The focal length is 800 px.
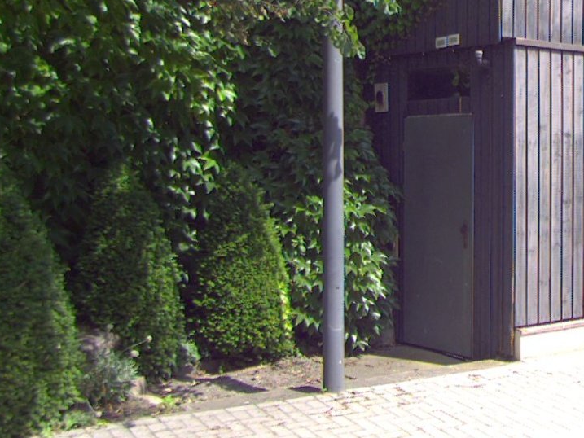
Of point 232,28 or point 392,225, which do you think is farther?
point 392,225

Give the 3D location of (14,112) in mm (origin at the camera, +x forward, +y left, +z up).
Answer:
(6795, 2059, 789)

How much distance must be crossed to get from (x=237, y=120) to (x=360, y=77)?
1.22m

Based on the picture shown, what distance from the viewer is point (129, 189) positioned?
6673 mm

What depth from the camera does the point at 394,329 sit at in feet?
24.4

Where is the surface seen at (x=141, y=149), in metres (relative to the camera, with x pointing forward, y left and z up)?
(7.01, 1.18, 0.55)

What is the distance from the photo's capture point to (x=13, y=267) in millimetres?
4967

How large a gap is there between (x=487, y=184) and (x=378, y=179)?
1.34m

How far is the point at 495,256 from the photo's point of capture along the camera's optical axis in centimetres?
641

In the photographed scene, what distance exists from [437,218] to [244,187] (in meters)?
1.72

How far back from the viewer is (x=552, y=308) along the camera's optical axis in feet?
21.3

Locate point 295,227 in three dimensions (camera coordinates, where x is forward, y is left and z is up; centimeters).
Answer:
(708, -5, -7)

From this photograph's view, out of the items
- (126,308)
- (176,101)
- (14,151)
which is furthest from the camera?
(176,101)

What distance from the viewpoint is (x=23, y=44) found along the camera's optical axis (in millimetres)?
6780

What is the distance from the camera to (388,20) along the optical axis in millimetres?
7193

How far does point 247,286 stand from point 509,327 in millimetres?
2100

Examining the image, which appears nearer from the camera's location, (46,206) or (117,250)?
(117,250)

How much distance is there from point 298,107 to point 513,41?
2048 millimetres

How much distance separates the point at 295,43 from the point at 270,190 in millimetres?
1290

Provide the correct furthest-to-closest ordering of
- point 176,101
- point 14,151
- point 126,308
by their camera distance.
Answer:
1. point 176,101
2. point 14,151
3. point 126,308

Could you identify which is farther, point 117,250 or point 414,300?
point 414,300

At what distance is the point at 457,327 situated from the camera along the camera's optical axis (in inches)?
264

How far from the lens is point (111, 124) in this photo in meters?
6.92
